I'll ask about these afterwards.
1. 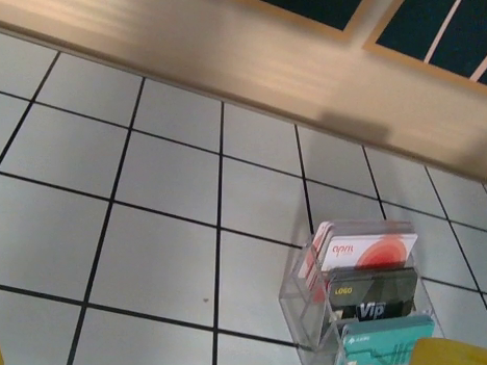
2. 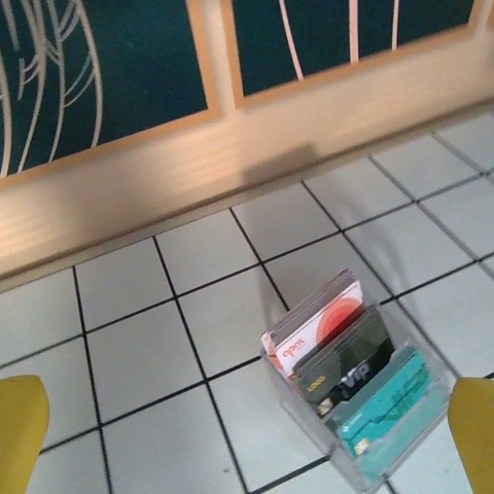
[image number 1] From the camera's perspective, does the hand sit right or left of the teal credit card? left
